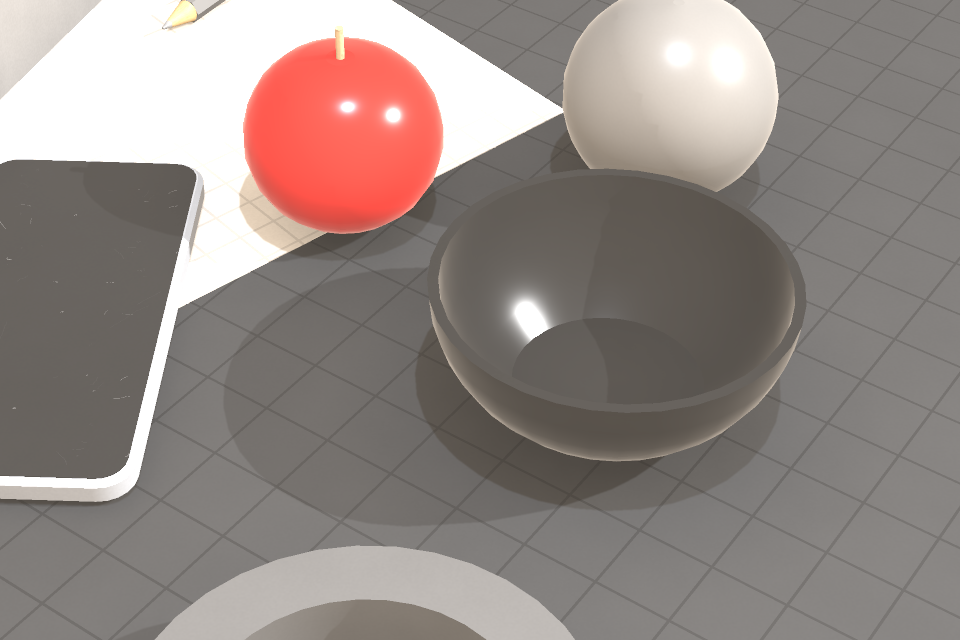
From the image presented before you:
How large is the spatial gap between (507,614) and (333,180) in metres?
0.161

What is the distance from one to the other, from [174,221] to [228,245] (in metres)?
0.018

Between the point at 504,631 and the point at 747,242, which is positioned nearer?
the point at 504,631

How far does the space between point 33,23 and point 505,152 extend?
0.558ft

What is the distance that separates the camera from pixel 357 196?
0.538 metres

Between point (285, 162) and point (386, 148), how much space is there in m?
0.030

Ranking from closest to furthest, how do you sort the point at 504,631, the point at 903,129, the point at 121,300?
the point at 504,631 → the point at 121,300 → the point at 903,129

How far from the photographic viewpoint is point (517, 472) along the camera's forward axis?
1.617ft

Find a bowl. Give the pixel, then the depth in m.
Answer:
(615, 310), 0.535 m

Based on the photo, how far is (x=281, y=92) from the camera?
1.761 feet

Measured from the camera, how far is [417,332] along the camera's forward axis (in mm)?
535

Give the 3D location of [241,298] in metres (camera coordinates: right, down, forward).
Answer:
(-0.071, -0.006, 0.545)

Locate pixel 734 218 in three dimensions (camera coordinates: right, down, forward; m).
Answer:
(0.072, -0.029, 0.516)

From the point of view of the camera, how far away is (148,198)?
56.7 centimetres

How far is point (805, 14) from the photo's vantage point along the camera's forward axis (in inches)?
26.39

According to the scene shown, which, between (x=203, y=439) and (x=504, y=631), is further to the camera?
(x=203, y=439)

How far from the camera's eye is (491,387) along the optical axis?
1.525 feet

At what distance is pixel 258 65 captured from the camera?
0.639 m
